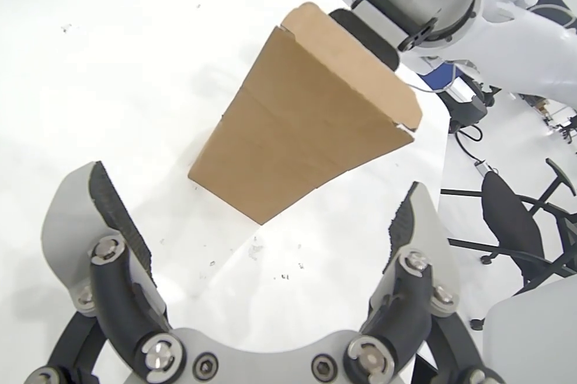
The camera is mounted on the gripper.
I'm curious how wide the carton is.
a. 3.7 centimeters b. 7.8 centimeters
b. 7.8 centimeters
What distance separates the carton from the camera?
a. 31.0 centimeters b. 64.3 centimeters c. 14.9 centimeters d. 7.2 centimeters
c. 14.9 centimeters
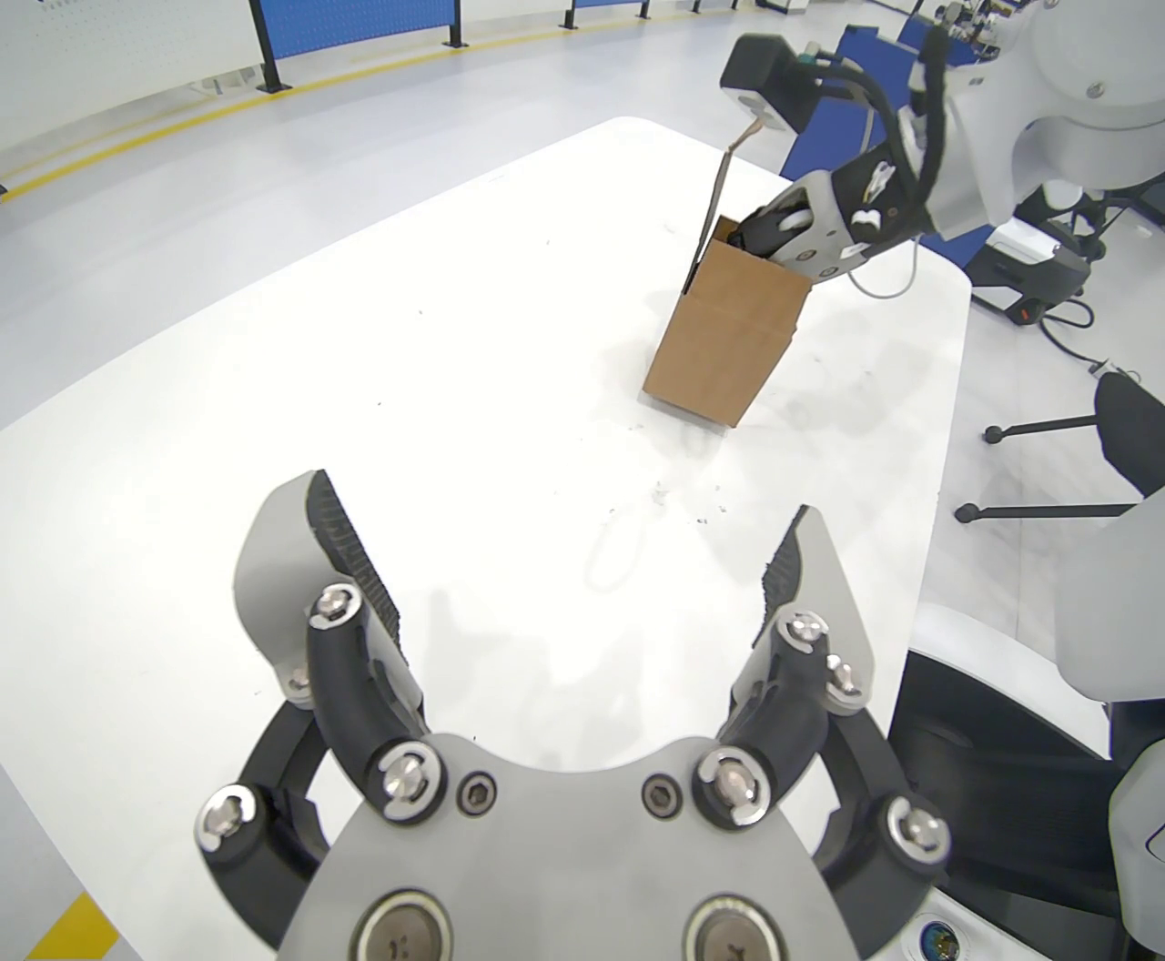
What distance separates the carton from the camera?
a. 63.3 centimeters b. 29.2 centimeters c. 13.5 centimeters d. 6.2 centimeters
b. 29.2 centimeters
